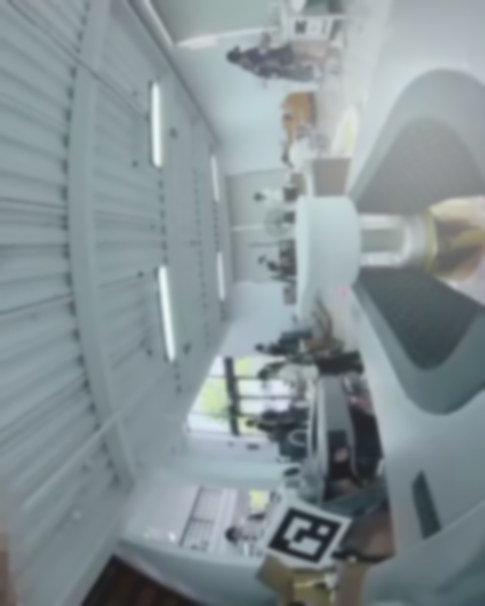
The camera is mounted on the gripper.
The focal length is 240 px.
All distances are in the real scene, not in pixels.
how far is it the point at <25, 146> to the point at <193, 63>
~11.8 ft

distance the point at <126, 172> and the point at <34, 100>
4.5 ft

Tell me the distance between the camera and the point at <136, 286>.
The camera is 9.1 ft from the point at <136, 286>.

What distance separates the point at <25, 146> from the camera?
About 3.6 ft.

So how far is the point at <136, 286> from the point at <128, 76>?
It's about 9.1 ft.

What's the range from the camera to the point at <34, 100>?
Its depth is about 3.4 ft.

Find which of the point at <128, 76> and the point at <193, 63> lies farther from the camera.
The point at <193, 63> is farther.

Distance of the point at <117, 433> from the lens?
6.9 ft or so.

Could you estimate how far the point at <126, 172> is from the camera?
Roughly 7.8 ft from the viewpoint.

